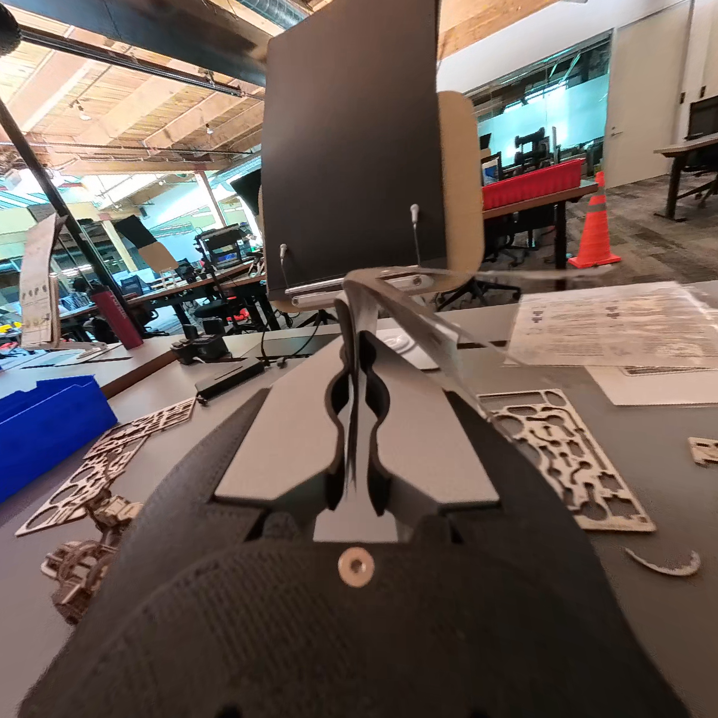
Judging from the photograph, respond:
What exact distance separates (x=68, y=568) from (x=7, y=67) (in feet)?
20.028

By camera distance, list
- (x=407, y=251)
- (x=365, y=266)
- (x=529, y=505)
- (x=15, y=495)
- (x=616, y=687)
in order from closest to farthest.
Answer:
(x=616, y=687)
(x=529, y=505)
(x=407, y=251)
(x=365, y=266)
(x=15, y=495)

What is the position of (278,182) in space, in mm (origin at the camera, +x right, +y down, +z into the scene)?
(-127, -280, 478)

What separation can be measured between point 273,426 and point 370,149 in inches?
17.41

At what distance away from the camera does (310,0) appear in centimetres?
336.7

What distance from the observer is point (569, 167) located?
1291 millimetres

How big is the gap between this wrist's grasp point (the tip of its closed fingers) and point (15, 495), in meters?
0.636

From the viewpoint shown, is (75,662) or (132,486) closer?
(75,662)

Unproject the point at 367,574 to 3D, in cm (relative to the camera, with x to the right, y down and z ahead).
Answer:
(0.1, 3.7, 5.2)

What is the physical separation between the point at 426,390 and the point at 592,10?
26.190 ft

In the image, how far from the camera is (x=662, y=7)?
4503 millimetres

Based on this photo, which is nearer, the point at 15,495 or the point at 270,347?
the point at 15,495

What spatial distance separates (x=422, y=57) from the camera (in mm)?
375

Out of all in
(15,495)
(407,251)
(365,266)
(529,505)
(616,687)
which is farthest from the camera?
(15,495)

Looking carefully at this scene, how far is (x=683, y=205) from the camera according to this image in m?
3.422

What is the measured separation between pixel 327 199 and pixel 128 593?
472 millimetres

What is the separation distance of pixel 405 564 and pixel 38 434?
0.681 m

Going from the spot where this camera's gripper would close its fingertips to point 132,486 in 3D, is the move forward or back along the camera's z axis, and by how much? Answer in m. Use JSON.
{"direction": "forward", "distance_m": 0.243}

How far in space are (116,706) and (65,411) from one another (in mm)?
671

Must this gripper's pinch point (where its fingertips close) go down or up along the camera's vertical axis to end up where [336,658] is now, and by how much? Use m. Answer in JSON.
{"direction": "down", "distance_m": 0.055}

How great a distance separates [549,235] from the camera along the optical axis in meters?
3.607

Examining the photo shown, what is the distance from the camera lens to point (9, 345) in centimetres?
413.1

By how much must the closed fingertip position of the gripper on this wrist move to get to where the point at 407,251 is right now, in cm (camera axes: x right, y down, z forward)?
(6.2, -12.4, 23.4)

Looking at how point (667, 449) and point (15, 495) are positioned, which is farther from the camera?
point (15, 495)

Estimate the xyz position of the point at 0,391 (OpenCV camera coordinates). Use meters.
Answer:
(-1.210, 0.110, 1.017)

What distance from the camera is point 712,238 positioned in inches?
94.46

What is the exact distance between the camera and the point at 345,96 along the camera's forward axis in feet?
1.399
